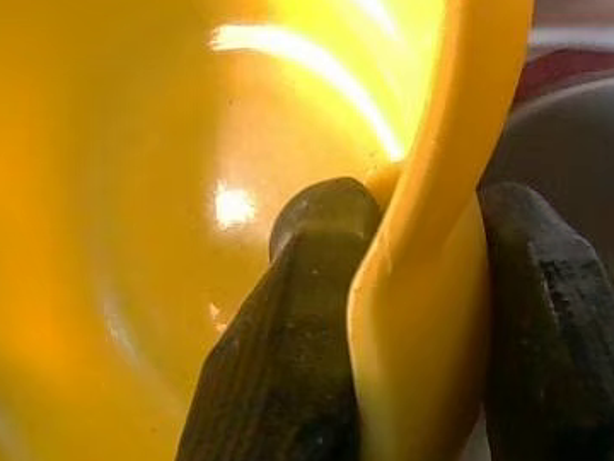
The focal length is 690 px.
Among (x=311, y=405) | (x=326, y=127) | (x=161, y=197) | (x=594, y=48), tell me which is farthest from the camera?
(x=594, y=48)

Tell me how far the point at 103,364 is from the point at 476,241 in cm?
11.1

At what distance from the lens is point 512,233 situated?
0.228 feet

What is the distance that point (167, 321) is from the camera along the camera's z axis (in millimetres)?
146

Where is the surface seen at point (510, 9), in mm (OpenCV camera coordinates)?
(18, -20, 58)

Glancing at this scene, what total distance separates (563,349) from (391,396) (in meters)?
0.017

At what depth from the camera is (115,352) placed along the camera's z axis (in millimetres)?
154

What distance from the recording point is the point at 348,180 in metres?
0.083

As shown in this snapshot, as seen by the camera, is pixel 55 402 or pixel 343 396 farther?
pixel 55 402

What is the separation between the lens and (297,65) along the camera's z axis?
11.4 cm

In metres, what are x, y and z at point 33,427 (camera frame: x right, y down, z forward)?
(-0.058, 0.042, 0.155)

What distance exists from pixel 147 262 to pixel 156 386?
0.087 ft

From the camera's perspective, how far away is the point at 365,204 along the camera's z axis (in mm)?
76

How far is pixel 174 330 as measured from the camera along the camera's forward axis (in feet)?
0.477

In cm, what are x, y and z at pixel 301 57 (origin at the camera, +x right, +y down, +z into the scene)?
(-0.1, -2.9, 11.3)

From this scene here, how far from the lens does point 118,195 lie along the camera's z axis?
0.145m

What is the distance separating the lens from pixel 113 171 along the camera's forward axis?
14.3 cm

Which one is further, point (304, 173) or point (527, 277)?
point (304, 173)

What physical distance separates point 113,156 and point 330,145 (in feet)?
0.167

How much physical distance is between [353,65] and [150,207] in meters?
0.057

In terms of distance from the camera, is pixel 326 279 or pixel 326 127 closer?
pixel 326 279

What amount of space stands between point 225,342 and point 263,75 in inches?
2.58

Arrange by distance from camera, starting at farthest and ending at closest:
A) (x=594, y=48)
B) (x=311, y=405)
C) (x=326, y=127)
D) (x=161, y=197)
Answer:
(x=594, y=48) > (x=161, y=197) > (x=326, y=127) > (x=311, y=405)
